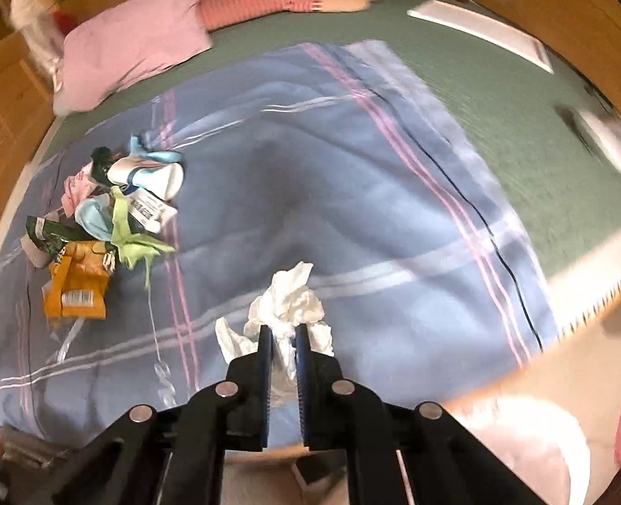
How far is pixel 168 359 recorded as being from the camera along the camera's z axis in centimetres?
25.4

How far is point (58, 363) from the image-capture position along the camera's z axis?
254 millimetres

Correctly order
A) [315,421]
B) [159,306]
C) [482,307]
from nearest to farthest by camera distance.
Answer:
[315,421]
[482,307]
[159,306]

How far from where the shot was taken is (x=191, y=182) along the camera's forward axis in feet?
1.189

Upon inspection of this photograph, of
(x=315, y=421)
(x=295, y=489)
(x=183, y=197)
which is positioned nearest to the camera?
(x=315, y=421)

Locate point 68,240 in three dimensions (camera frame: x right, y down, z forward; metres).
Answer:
(-0.330, -0.019, 0.283)

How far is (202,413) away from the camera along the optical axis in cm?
6.0

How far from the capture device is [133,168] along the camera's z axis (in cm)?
30.3

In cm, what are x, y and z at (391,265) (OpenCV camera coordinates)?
(8.1, 1.2, 27.6)

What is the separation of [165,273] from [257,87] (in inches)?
14.81

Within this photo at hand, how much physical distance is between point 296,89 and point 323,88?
0.154 ft

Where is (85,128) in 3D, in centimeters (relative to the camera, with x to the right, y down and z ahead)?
(-60.4, -35.3, 53.8)

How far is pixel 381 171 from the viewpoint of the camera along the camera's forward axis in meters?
0.330

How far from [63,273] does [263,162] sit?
29.1 centimetres

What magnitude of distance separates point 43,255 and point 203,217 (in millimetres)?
310

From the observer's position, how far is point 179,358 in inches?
10.00

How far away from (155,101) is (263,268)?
1.722 ft

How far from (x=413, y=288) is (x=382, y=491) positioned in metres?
0.240

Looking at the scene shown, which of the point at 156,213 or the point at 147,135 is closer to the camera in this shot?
the point at 156,213

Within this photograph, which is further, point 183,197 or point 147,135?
point 147,135

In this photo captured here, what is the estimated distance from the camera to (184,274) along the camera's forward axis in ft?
0.976

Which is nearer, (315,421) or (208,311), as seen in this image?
(315,421)

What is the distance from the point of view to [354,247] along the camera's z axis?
0.289m
